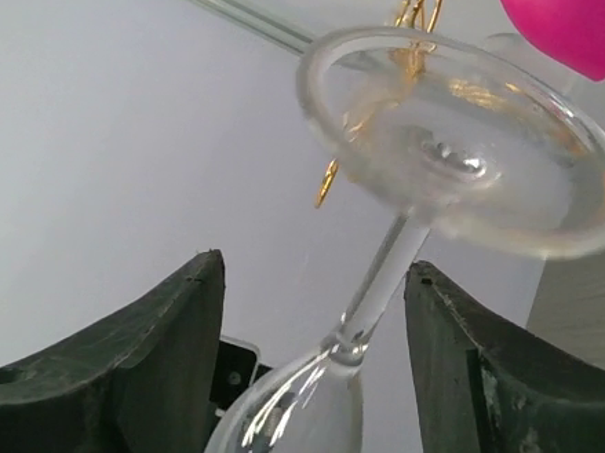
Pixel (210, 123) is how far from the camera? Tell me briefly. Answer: In camera coordinates, pixel (210, 123) has a depth of 33.7 inches.
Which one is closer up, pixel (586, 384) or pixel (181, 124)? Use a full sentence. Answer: Out of pixel (586, 384) and pixel (181, 124), closest to the camera is pixel (586, 384).
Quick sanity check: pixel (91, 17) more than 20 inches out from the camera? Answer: Yes
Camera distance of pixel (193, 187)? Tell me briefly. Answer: The depth at pixel (193, 187) is 32.7 inches.
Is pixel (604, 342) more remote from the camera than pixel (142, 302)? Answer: Yes
